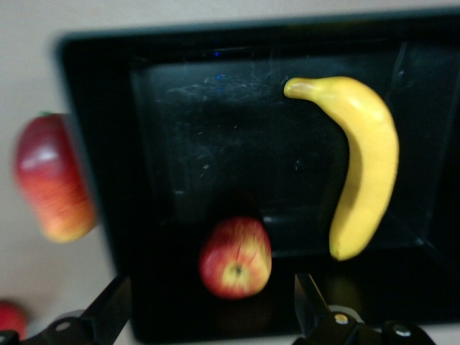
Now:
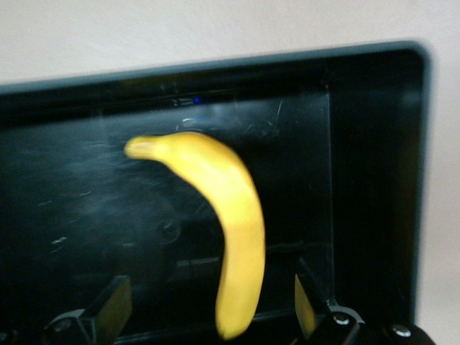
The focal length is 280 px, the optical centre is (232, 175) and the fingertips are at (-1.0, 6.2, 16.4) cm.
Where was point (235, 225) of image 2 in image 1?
[376, 160]
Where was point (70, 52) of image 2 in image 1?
out of view
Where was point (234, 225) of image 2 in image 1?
[375, 160]
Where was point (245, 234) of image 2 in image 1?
[382, 169]
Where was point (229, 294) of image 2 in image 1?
[354, 219]
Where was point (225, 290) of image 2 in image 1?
[350, 216]
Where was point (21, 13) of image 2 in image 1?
out of view
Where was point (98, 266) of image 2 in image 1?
[233, 192]
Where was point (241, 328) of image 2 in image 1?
[356, 251]
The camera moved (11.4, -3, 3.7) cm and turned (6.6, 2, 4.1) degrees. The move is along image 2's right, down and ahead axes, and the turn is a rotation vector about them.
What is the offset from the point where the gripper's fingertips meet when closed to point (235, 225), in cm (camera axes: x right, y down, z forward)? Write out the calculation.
Same point in image 1: (376, 160)
Lens distortion: small
Corrected for the turn = (376, 160) rotated by (-6.6, -2, -4.1) degrees = (363, 183)
Parallax in x = 363 − 235 = 128 px
Pixels from centre = 363 − 232 = 131 px
Depth = (focal length × move right − pixels from centre × move ahead) ÷ parallax = (280 × 11.4 − 131 × 3.7) ÷ 128 = (3192 − 484.7) ÷ 128 = 2707.3 ÷ 128 = 21.2 cm
Right of the camera = (x − centre x) × depth ÷ focal length = (235 − 232) × 21.2 ÷ 280 = 0.2 cm
Down from the camera = (y − centre y) × depth ÷ focal length = (225 − 175) × 21.2 ÷ 280 = 3.8 cm
Offset = (right, down, depth) − fingertips = (0.2, 3.8, 21.2) − (-1.0, 6.2, 16.4) = (1.2, -2.4, 4.8) cm
Would closing now pinch that exact spot? no
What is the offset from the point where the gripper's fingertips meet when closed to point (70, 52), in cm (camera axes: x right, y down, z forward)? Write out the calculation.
Same point in image 1: out of view, so can't triangulate
Estimated depth ≈ 16.0 cm
Right of the camera ≈ -9.4 cm
Down from the camera ≈ -7.1 cm
Offset = (right, down, depth) − fingertips = (-9.4, -7.1, 16.0) − (-1.0, 6.2, 16.4) = (-8.4, -13.3, -0.4) cm
Would closing now pinch that exact spot? no
